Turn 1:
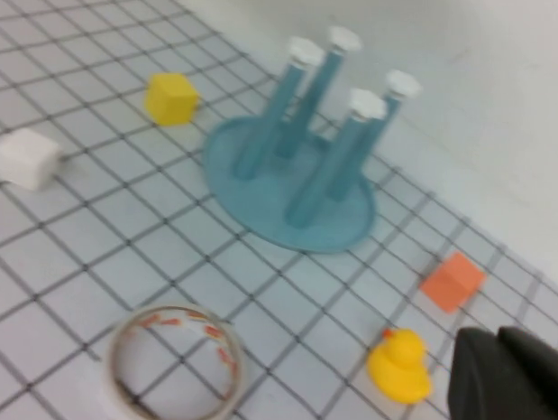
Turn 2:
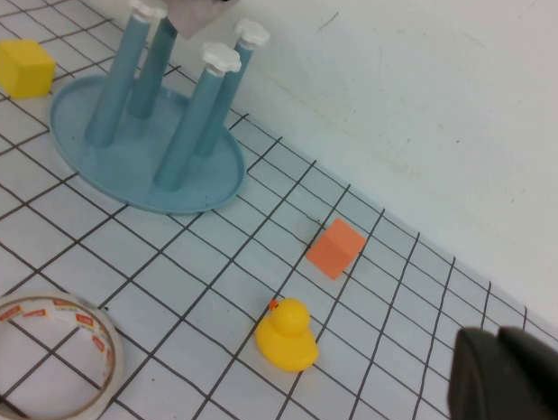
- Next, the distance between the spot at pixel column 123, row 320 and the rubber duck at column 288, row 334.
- 116 mm
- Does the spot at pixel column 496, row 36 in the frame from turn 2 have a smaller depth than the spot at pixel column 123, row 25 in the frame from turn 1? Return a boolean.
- True
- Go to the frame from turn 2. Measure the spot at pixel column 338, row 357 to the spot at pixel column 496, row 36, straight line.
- 318 mm
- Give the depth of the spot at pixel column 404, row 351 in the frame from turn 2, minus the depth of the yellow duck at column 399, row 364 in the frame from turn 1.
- 82 mm
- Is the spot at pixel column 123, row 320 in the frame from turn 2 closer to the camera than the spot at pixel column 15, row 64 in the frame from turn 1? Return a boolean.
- True
